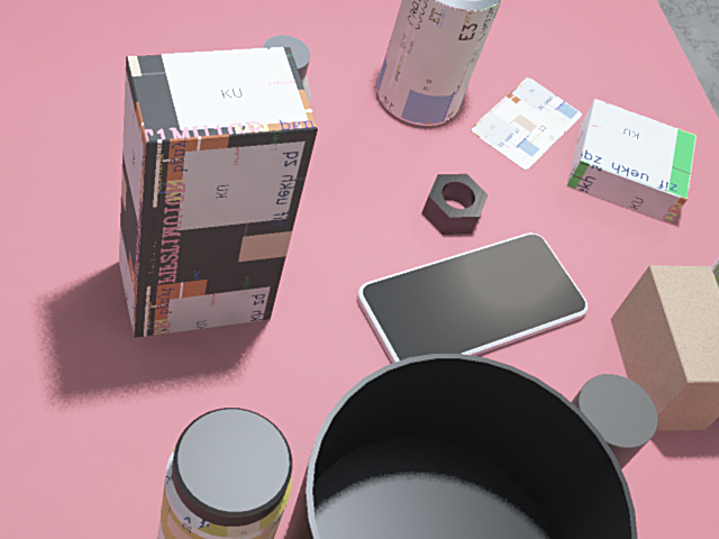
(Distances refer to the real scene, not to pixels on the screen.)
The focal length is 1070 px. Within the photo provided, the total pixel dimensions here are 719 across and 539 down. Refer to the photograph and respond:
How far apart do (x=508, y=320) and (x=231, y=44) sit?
0.30 metres

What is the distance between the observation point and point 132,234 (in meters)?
0.61

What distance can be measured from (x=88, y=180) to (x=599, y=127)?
0.38 m

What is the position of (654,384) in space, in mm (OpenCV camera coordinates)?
(186, 73, 681)

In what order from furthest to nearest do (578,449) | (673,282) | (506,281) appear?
(506,281) > (673,282) > (578,449)

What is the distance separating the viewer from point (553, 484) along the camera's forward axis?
621 millimetres

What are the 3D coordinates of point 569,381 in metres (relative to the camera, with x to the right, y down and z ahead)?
(0.137, 0.073, 0.705)

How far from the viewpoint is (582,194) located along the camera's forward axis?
80.4 centimetres

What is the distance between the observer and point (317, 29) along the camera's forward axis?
850 mm

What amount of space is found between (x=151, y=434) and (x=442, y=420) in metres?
0.17

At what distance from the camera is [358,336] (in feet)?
2.27

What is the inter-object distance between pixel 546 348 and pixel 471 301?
0.194ft

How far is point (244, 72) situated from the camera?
1.813 feet

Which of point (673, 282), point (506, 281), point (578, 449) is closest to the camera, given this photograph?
point (578, 449)

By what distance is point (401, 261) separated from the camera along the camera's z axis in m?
0.73

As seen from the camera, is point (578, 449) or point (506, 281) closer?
point (578, 449)

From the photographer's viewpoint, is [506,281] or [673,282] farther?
[506,281]

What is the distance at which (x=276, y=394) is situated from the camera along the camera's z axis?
0.66m

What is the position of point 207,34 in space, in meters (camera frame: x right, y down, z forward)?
(-0.117, -0.181, 0.823)

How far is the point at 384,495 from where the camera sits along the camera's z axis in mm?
627

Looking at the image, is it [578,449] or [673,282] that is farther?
[673,282]

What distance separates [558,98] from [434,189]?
0.17 m

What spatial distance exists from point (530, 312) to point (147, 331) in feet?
0.83
